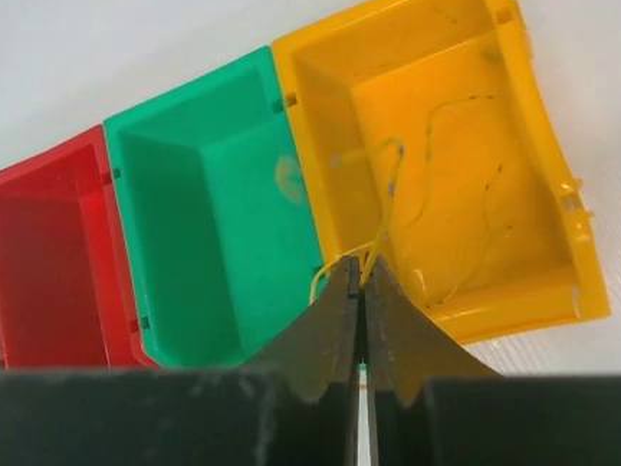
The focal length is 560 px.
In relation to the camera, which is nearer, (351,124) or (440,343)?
(440,343)

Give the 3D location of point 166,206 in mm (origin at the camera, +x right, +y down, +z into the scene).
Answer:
(-88, -17, 355)

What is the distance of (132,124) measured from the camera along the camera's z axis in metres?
0.34

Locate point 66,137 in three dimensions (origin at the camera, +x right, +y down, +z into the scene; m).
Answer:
(-0.197, -0.078, 0.471)

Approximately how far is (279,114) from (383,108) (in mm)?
80

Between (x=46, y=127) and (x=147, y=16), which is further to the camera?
(x=46, y=127)

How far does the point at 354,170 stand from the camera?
316mm

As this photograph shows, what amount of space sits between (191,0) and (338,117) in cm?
17.8

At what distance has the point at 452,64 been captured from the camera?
1.045ft

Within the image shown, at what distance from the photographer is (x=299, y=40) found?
0.925 feet

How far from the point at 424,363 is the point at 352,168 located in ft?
0.79

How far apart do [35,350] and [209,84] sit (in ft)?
0.71

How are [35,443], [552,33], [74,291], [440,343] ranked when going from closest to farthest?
1. [35,443]
2. [440,343]
3. [552,33]
4. [74,291]

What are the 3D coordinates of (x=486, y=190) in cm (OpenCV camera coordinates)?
(10.0, -2.4, 31.0)

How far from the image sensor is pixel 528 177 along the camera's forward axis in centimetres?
29.8

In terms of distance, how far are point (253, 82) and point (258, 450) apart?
0.30m

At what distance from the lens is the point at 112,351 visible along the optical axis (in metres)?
0.43

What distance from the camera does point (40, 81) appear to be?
0.49 metres

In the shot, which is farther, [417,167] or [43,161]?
[43,161]

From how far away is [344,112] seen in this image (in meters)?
0.33

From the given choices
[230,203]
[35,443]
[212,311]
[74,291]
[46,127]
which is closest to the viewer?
[35,443]

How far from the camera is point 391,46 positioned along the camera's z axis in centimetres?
30.3

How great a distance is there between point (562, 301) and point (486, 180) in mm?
83
